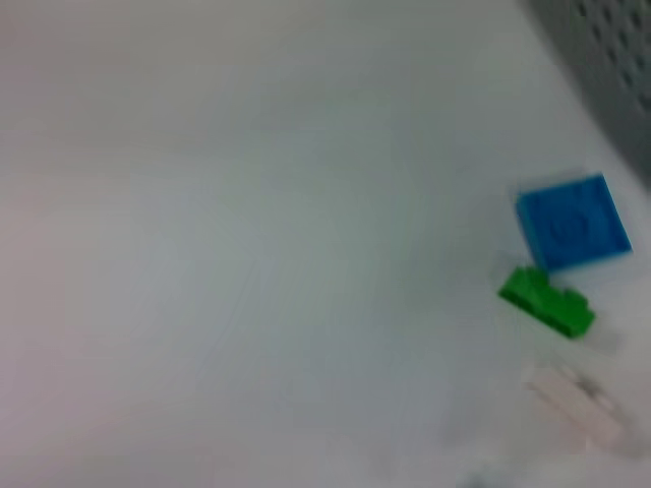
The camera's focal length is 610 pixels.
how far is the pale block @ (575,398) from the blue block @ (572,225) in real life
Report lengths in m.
0.064 m
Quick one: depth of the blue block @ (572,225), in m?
0.235 m
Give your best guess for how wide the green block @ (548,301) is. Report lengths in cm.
1.4 cm
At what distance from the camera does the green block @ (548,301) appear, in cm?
22.1 cm
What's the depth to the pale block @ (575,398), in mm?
222 mm
